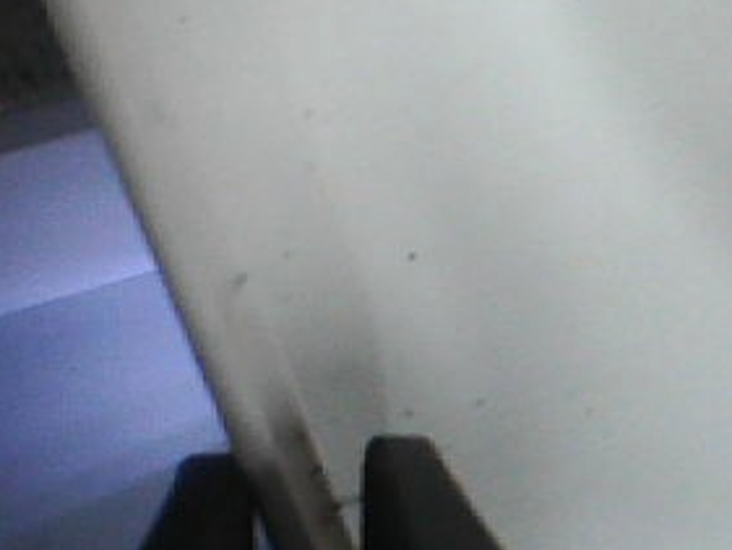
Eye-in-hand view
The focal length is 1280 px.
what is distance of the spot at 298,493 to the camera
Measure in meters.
Approx. 0.131 m.

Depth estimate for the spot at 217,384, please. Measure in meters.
Approx. 0.128 m.

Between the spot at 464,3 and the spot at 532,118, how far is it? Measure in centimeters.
Approx. 1.5 cm.

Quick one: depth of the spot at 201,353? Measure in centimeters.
Approx. 12.8 cm.

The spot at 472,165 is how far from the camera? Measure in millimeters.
Approx. 146 mm.

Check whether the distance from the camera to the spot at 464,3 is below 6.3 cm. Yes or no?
No.

